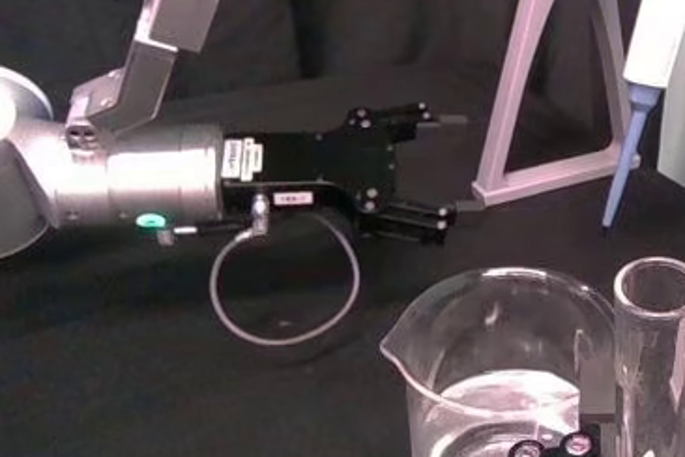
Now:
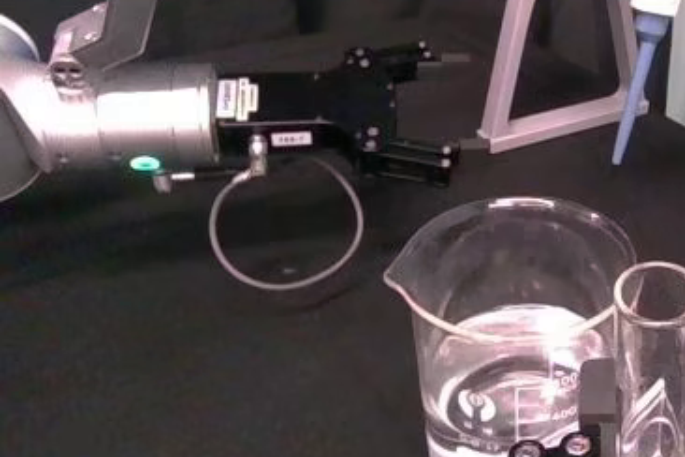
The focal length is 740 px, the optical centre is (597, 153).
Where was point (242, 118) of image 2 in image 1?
[246, 178]
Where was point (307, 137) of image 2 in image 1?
[309, 197]
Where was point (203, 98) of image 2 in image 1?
[209, 158]
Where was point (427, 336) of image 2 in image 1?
[419, 403]
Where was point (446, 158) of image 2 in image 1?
[442, 220]
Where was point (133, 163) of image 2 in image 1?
[140, 220]
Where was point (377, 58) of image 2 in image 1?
[377, 119]
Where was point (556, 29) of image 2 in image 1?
[553, 77]
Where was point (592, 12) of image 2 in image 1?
[588, 61]
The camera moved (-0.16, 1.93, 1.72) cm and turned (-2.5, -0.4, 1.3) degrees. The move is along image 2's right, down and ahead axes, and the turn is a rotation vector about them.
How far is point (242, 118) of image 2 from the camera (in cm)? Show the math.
Match in image 1: (246, 178)
Lens distortion: small
Corrected for the turn = (246, 178) rotated by (2.5, 0.4, -1.3) degrees = (253, 154)
Shift in y = 154 − 118 = 36 px
Pixels from centre = 154 − 153 = 1 px
Depth = (focal length × move down − pixels from centre × move ahead) ÷ shift = (740 × 1.93 − 1 × 1.72) ÷ 36 = (1428.2 − 1.72) ÷ 36 = 1426.48 ÷ 36 = 39.6 cm
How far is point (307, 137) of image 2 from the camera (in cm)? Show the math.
Match in image 1: (309, 197)
Lens distortion: small
Corrected for the turn = (309, 197) rotated by (2.5, 0.4, -1.3) degrees = (316, 171)
Shift in y = 171 − 137 = 34 px
Pixels from centre = 171 − 153 = 18 px
Depth = (focal length × move down − pixels from centre × move ahead) ÷ shift = (740 × 1.93 − 18 × 1.72) ÷ 34 = (1428.2 − 30.96) ÷ 34 = 1397.24 ÷ 34 = 41.1 cm
